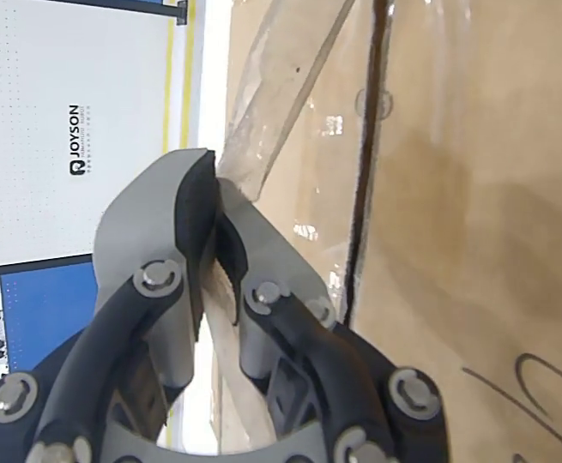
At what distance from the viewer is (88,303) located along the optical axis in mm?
2612

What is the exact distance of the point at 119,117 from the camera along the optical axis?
2.293 metres

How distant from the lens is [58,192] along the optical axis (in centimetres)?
222.6

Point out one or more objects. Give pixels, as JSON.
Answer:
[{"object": "clear tape strip", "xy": [300, 13]}]

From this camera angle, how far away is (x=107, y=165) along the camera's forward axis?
2.355 m

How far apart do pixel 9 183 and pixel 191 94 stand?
1.122 m

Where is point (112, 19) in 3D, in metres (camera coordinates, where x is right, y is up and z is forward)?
(-0.922, 1.170, 2.058)

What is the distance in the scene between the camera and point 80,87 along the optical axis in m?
2.085

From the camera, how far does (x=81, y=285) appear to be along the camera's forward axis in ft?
8.319

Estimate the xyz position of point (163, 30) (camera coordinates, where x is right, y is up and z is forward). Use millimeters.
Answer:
(-692, 1195, 2268)

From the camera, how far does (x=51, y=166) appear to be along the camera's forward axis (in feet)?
7.030

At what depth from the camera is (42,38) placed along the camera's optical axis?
187.3 centimetres
